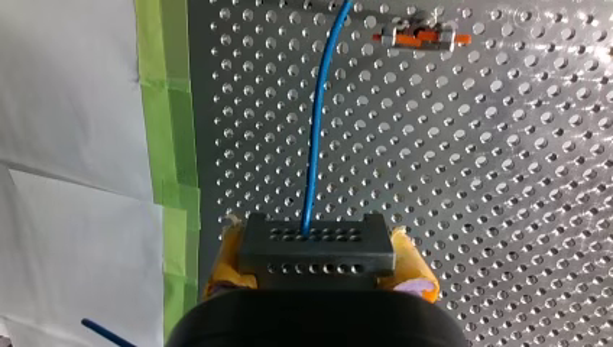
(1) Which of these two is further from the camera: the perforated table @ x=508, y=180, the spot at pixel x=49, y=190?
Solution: My answer is the spot at pixel x=49, y=190.
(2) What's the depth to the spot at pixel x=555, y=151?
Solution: Maybe 13.3 in.
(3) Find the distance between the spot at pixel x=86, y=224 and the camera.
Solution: Around 19.3 in.
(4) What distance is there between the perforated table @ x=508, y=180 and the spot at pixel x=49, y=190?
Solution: My estimate is 18.3 in.
